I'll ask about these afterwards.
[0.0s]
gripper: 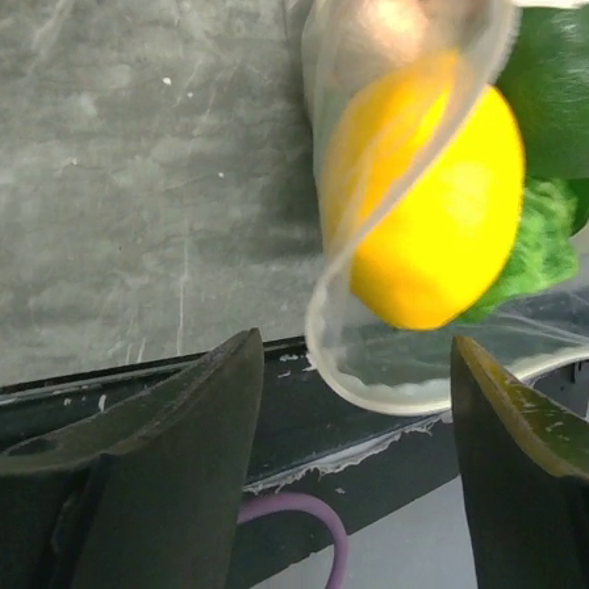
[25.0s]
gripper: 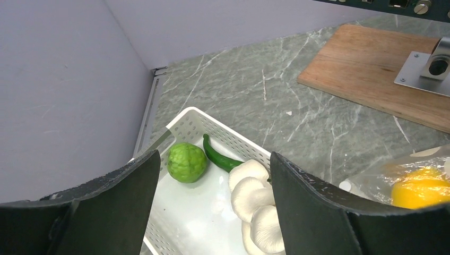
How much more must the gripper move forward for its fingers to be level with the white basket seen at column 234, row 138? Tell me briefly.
15.4 cm ahead.

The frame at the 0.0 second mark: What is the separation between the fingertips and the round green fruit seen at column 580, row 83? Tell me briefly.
It's 11.1 cm.

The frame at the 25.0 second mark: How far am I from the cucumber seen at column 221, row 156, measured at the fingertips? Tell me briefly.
I'd put it at 28.0 cm.

